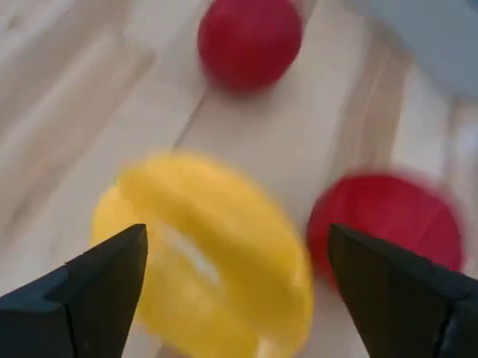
(1) Along the gripper's forward direction, how far do the fingertips have left to the starfruit at (210, 248) in cm? Round it. Say it as you would aloud.
Solution: One centimetre
(2) pointing at the starfruit at (210, 248): required horizontal and vertical move
In cm, please. Round it. Say it as you would aloud.
Solution: Left one centimetre, then down one centimetre
